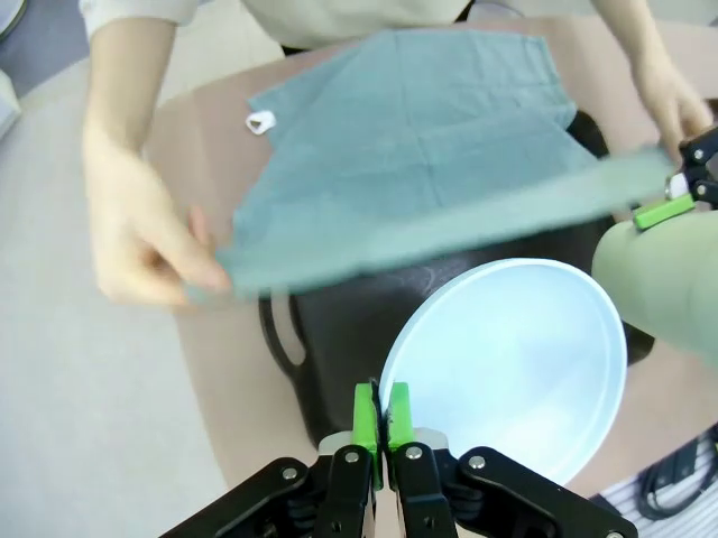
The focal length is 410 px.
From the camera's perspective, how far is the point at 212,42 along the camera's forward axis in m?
1.221

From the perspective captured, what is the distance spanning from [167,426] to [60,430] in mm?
449

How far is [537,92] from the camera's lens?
1.450 feet

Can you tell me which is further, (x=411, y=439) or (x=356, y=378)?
(x=356, y=378)

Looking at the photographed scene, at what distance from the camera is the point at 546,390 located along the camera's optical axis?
6.48 inches

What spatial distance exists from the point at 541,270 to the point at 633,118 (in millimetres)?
514

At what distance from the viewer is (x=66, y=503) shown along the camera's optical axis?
106.8 cm

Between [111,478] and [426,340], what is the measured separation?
142.9 centimetres

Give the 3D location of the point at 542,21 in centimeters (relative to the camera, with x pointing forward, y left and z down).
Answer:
(45.5, -27.3, -36.6)

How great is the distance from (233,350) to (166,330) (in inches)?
35.36

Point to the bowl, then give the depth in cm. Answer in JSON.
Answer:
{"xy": [511, 360], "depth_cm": 16.1}

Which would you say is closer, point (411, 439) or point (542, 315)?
point (411, 439)

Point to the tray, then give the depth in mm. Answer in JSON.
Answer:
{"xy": [337, 348], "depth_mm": 390}

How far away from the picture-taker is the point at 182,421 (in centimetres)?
113.9

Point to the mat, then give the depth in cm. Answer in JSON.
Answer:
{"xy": [427, 146], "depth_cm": 40.9}

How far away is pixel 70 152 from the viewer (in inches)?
46.46

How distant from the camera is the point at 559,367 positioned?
16.2cm

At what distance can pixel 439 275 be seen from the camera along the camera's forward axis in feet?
1.327

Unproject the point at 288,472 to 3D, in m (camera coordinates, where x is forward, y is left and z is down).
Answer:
(0.101, 0.017, 0.053)

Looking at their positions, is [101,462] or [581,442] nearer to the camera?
[581,442]
